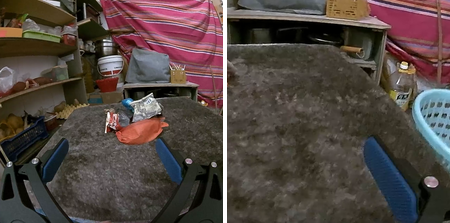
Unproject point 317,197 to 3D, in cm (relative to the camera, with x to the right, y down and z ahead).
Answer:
(-1.5, 8.3, 19.7)

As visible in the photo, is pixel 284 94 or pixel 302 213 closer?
pixel 302 213

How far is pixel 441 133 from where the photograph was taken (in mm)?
477

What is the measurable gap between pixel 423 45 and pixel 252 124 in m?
1.400

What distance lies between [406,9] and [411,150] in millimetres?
1251

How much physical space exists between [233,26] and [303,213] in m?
0.969

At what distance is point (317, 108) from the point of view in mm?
337

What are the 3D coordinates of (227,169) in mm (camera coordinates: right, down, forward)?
(-113, 66, 201)

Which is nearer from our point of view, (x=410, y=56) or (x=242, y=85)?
(x=242, y=85)

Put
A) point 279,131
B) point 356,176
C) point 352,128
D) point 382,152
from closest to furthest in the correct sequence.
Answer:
1. point 382,152
2. point 356,176
3. point 279,131
4. point 352,128

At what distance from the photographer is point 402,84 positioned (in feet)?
4.114

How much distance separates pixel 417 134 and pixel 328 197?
0.528 feet

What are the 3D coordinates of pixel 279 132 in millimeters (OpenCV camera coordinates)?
(-76, 29, 272)

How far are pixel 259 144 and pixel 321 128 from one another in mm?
88

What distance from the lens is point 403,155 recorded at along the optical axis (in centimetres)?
25.7

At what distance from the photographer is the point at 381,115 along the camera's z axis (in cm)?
33.1

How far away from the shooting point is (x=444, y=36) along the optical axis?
1.376m

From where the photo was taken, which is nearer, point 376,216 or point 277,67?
point 376,216

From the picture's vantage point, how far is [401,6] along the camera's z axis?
123.4 centimetres

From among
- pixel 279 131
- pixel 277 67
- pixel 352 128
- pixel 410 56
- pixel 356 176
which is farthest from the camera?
pixel 410 56

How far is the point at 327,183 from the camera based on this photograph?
8.48 inches

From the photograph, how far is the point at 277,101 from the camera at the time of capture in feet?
1.109

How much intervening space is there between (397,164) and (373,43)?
0.965 metres
